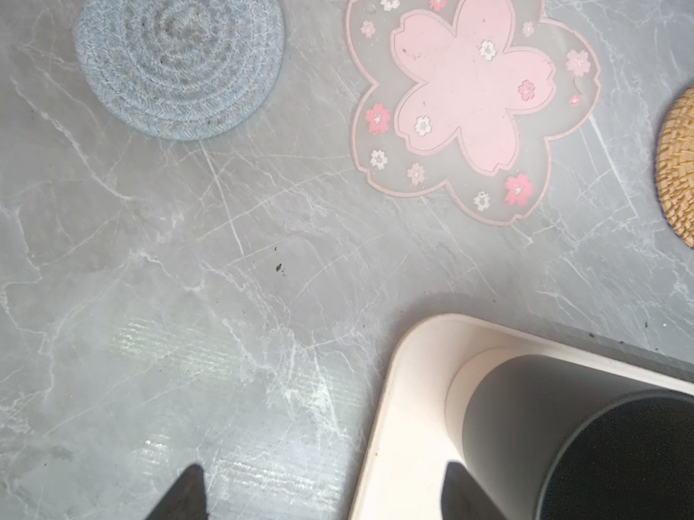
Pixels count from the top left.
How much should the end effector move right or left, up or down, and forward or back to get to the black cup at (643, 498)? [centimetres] Head 14.6 centimeters to the right, 9.0 centimeters down and 5.8 centimeters forward.
